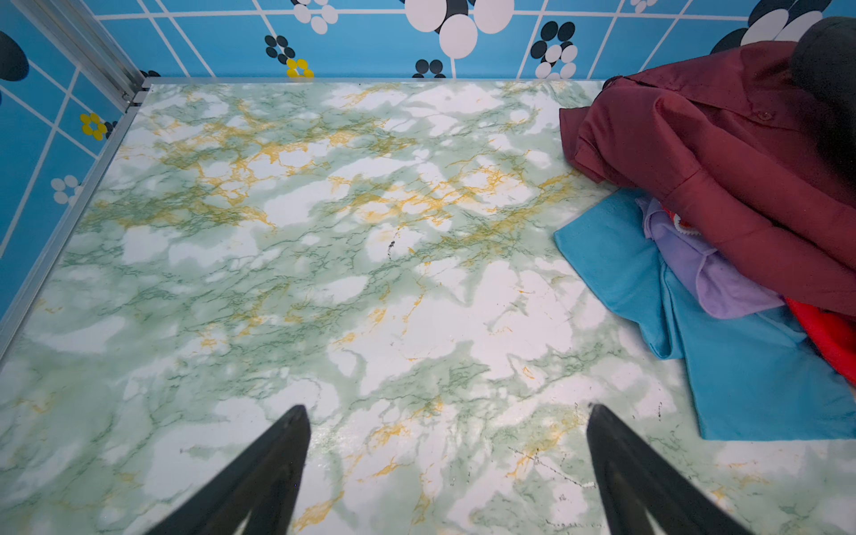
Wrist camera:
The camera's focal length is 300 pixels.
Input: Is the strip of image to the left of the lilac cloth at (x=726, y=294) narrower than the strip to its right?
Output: no
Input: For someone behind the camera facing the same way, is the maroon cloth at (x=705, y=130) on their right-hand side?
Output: yes
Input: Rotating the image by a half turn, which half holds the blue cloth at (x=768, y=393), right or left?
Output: left
